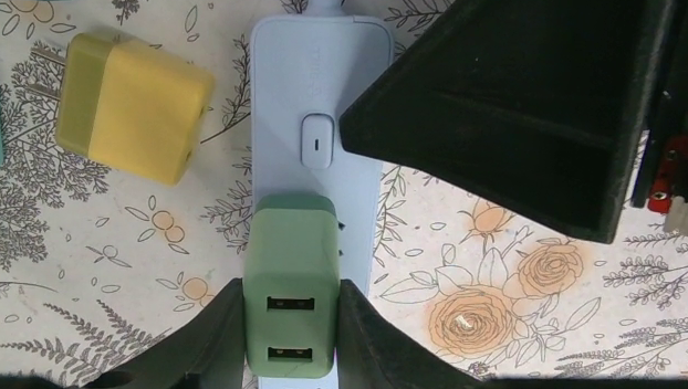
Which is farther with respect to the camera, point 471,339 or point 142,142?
point 471,339

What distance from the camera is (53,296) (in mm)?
214

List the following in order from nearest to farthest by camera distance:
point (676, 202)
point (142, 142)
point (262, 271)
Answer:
point (676, 202)
point (262, 271)
point (142, 142)

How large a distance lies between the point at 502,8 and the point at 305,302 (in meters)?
0.083

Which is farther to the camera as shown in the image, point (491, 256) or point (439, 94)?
point (491, 256)

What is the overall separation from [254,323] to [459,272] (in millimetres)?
115

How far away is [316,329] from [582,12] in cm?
9.3

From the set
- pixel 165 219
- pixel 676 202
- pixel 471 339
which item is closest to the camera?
pixel 676 202

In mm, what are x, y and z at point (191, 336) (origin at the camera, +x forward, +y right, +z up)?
(91, -31, -28)

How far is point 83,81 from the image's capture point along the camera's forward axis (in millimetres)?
148

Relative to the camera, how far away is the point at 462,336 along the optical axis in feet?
0.741

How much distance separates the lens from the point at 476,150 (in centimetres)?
12.7

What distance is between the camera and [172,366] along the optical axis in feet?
0.248

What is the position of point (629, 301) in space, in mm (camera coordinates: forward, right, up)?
(218, 126, -48)

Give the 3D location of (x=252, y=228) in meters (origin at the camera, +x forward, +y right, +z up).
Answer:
(0.139, -0.027, -0.010)

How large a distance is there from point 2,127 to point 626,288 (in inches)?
10.68

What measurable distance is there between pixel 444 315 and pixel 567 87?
139mm

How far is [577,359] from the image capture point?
0.232 m

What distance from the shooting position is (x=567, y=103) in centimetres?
10.7

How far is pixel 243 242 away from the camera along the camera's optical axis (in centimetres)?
20.3

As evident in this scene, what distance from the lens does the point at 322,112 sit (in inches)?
6.02

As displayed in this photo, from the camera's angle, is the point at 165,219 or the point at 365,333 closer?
the point at 365,333

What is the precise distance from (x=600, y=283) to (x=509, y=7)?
0.507 feet
